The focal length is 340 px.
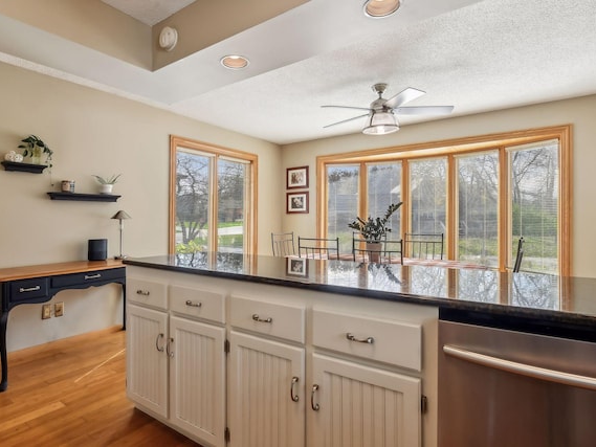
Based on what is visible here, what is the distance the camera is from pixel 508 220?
14.2ft

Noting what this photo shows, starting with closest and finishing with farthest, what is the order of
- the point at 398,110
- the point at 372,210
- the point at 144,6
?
the point at 144,6
the point at 398,110
the point at 372,210

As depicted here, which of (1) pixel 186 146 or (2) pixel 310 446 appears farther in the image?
(1) pixel 186 146

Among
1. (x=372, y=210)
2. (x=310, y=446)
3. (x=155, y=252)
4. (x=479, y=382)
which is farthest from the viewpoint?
(x=372, y=210)

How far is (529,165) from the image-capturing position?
13.7ft

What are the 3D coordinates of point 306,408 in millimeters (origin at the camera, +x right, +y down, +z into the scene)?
(30, 722, 1315)

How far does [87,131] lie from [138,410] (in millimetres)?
2677

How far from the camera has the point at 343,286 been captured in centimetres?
125

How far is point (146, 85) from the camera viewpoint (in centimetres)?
275

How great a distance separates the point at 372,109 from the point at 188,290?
240 centimetres

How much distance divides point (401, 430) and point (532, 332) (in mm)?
515

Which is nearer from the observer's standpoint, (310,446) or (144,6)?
(310,446)

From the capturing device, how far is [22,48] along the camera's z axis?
81.8 inches

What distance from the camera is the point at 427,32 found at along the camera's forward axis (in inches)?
96.6

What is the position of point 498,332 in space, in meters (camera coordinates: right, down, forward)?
(0.57, 0.31, 0.99)

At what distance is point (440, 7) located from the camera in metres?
1.75

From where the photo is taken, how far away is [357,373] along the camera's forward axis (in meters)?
1.20

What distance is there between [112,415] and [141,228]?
7.27ft

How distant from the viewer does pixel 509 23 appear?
7.68 ft

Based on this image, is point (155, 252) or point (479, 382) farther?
point (155, 252)

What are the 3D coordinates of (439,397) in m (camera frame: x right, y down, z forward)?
(0.44, 0.54, 1.07)

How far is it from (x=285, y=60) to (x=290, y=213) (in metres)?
3.69

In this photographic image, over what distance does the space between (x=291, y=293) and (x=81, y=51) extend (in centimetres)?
214
